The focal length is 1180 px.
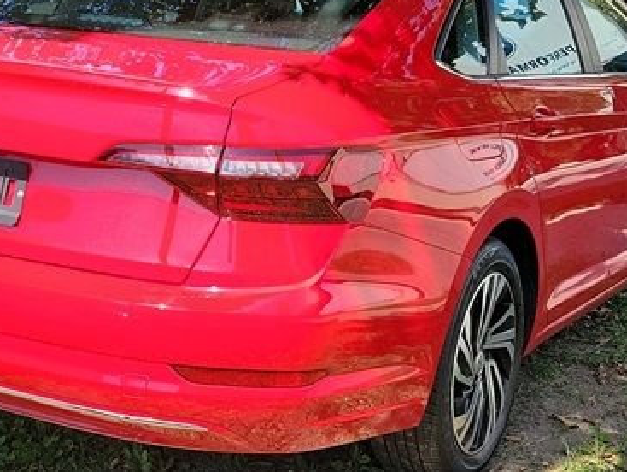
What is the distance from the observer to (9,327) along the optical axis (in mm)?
2846

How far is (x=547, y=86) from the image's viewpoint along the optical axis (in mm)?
3900

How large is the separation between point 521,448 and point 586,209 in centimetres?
87

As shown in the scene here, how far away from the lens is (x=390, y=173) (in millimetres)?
2930

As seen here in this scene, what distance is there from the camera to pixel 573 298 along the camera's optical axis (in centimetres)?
425

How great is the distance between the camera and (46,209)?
9.25 ft

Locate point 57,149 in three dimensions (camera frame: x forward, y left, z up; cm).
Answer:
(277, 61, 20)

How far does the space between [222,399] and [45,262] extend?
1.76 feet

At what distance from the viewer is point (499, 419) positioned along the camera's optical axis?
12.3 feet

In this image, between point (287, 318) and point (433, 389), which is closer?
point (287, 318)

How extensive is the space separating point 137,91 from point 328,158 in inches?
18.8

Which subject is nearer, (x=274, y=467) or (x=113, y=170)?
(x=113, y=170)

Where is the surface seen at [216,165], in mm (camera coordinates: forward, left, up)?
(2678, 221, 161)

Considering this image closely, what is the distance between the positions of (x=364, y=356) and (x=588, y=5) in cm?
226

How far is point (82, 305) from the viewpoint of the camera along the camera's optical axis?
2762 millimetres

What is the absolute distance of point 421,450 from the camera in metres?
3.39

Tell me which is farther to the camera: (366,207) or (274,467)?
(274,467)

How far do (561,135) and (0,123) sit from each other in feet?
6.26

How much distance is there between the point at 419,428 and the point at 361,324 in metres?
0.60

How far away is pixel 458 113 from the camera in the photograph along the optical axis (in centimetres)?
331

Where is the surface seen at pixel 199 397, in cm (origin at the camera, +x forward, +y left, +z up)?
(278, 27, -38)
